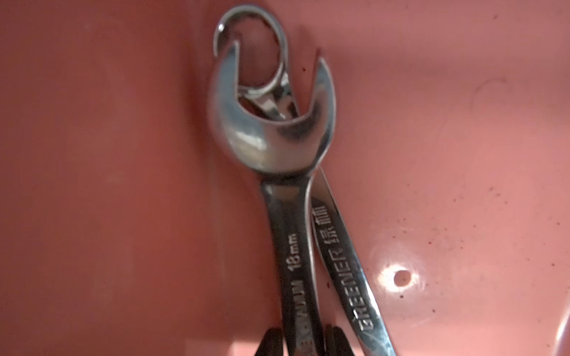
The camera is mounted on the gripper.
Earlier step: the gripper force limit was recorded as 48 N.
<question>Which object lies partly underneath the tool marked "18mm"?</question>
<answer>The tool marked "GREENER"</answer>
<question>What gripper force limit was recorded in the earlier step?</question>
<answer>48 N</answer>
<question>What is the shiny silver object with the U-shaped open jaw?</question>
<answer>It is a wrench.</answer>
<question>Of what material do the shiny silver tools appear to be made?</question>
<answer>Metal</answer>
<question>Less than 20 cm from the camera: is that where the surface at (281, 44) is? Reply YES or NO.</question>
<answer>YES</answer>
